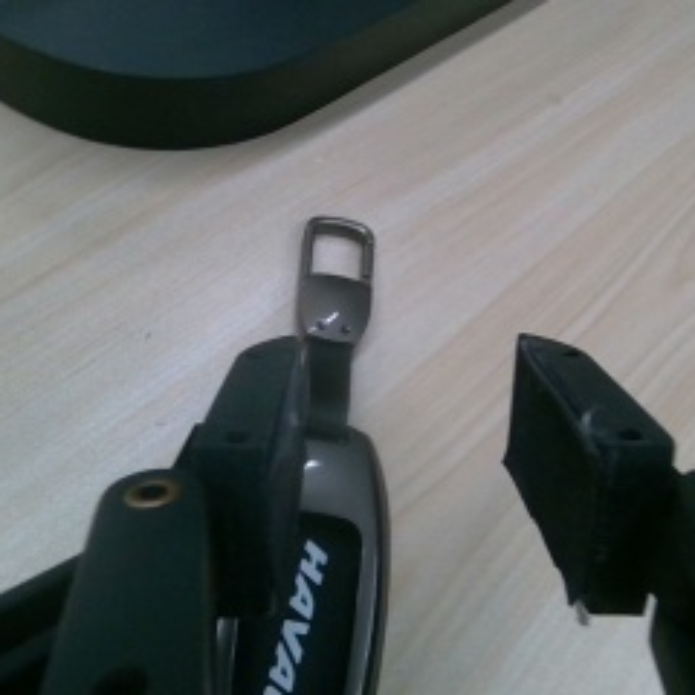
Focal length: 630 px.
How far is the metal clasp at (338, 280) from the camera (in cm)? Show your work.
Actual size ≈ 1.9 cm
Opposite edges: (302, 278), (369, 282)
Size in pixels = √((369 - 302)² + (282 - 278)²) = 67 px
Depth = focal length × actual size / size in pixels = 630 × 1.9 / 67 = 17.9 cm
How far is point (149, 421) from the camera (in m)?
0.159
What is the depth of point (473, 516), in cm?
16.8
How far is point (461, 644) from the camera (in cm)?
15.5
